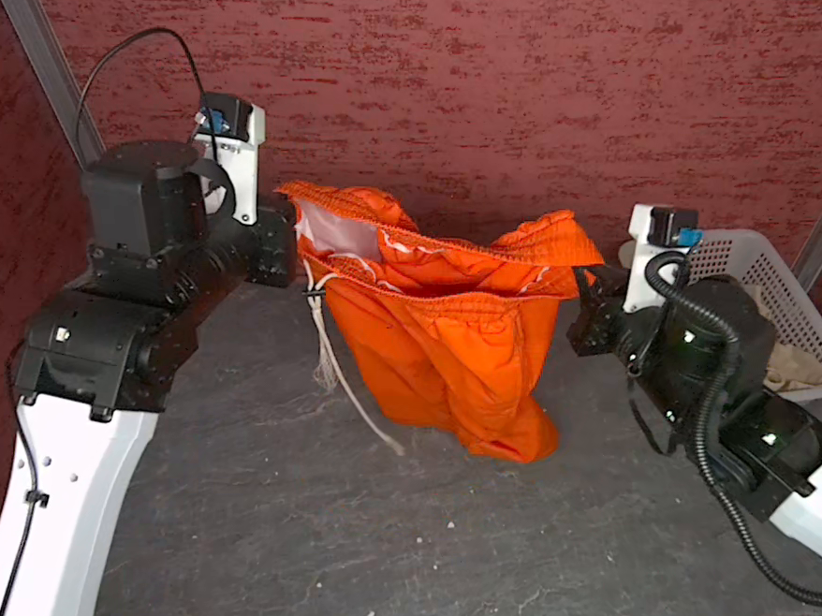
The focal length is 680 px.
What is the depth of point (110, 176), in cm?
40.0
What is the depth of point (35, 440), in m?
0.391
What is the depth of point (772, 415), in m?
0.513
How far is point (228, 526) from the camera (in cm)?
93.8
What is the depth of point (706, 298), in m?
0.499
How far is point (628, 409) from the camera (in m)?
0.629
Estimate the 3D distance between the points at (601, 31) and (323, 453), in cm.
71.2
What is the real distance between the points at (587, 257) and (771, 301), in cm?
64.5
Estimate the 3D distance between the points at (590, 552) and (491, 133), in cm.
62.6
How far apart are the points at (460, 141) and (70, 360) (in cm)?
75.7
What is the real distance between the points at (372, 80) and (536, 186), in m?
0.312
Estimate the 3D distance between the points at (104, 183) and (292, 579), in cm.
63.4
